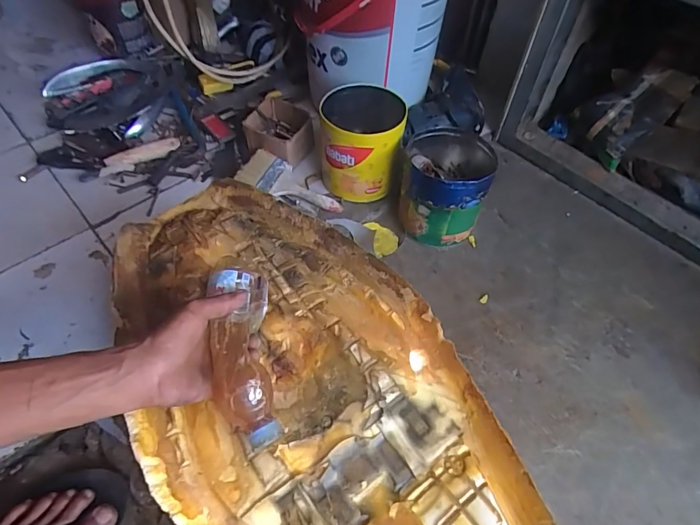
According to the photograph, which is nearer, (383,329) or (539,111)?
(383,329)

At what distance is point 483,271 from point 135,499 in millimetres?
611

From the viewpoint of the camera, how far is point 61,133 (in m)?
0.833

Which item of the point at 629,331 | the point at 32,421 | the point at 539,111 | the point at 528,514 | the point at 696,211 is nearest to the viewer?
the point at 32,421

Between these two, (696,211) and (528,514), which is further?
(696,211)

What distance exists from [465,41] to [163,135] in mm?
773

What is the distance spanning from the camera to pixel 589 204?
842mm

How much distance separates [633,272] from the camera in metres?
0.745

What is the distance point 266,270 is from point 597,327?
0.527m

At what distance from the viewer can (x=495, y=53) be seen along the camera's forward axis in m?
1.065

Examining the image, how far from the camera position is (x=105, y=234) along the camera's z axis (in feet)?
2.463

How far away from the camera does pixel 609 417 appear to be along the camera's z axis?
1.942 feet

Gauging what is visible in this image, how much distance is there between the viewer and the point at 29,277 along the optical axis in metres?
0.690

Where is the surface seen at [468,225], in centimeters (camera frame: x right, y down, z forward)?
(20.9, -6.5, 74.5)

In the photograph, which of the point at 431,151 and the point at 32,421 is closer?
the point at 32,421

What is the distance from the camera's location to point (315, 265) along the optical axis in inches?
22.44

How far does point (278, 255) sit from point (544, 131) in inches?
27.73

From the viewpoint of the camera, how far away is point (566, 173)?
2.854 feet

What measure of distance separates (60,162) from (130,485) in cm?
59.8

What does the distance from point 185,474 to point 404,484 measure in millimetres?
222

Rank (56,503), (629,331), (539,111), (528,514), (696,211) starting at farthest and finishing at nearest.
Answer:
(539,111) → (696,211) → (629,331) → (56,503) → (528,514)

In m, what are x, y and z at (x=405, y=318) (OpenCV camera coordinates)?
(0.069, 0.069, 0.525)

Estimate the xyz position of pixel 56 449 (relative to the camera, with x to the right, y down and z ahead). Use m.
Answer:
(-0.374, 0.239, 0.556)
